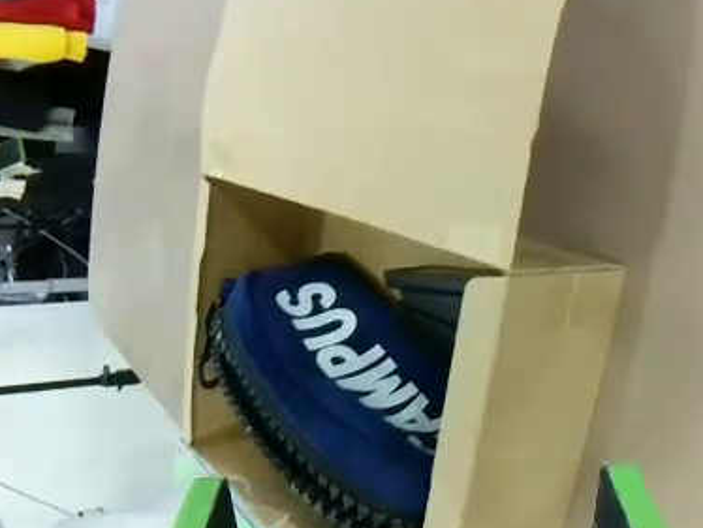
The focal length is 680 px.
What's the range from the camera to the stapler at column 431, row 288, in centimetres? 34.6 centimetres.
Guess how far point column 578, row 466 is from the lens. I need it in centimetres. 30.1 centimetres.
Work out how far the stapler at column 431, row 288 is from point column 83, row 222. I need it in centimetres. 310.9 centimetres.
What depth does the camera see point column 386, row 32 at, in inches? 11.0 inches.
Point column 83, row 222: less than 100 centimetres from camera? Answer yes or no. No.
